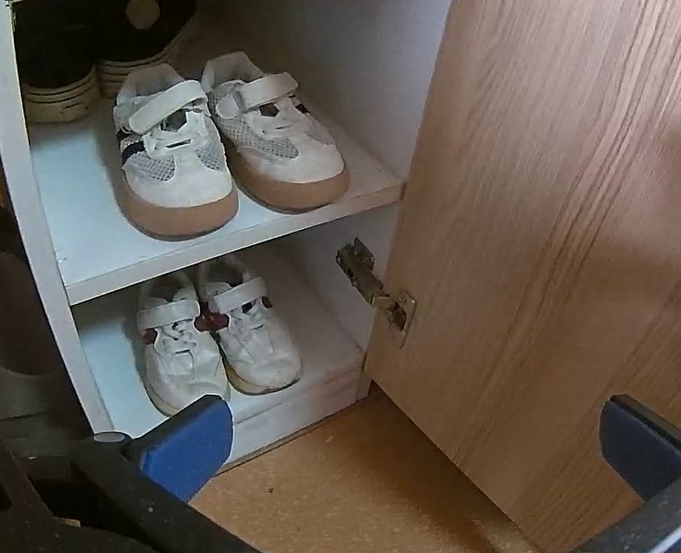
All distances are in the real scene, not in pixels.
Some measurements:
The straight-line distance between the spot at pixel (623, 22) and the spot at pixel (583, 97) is 0.049 meters.
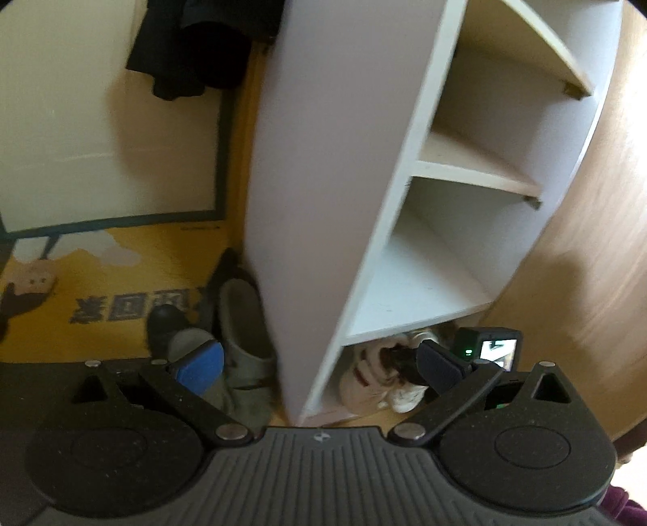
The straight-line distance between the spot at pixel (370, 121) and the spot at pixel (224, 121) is 0.670 meters.
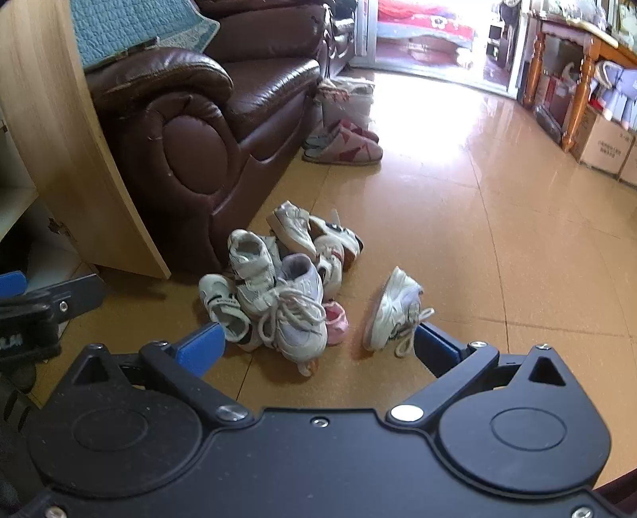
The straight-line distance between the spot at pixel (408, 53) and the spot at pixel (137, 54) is 3.533 meters.
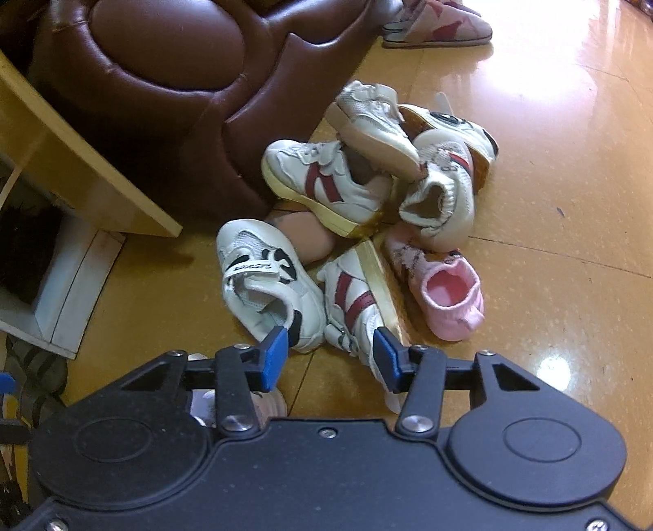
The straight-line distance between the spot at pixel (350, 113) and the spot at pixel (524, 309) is 0.253 meters.
